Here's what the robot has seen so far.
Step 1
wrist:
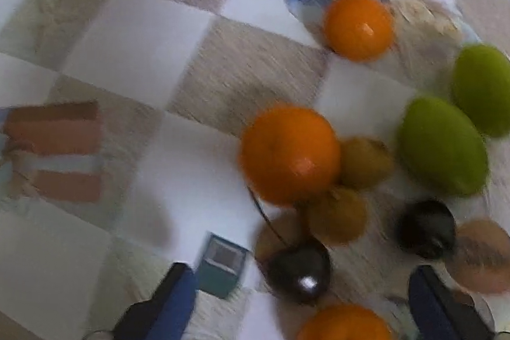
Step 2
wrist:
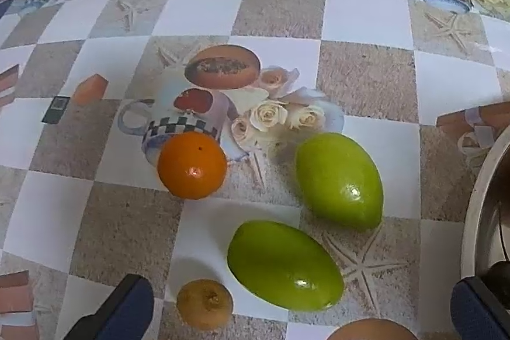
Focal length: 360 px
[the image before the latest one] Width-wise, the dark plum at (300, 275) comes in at three centimetres.
